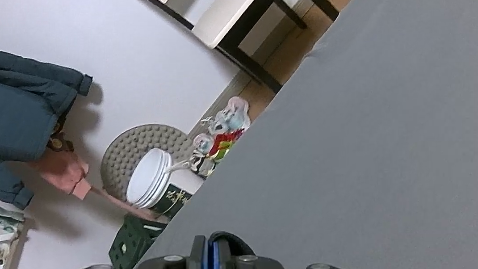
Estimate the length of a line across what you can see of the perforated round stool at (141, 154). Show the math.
Physical span ≈ 43.2 cm
Endpoints: (102, 181), (179, 129)
Span in pixels = √((179 - 102)² + (181 - 129)²) = 93 px
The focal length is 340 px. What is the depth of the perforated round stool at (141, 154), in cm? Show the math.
Depth = focal length × physical span / span in pixels = 340 × 43.2 / 93 = 157.9 cm
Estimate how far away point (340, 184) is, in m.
0.27
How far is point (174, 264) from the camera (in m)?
0.10
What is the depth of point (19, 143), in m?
0.99
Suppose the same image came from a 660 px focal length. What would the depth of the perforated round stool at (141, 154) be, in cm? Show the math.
Depth = focal length × physical span / span in pixels = 660 × 43.2 / 93 = 306.6 cm
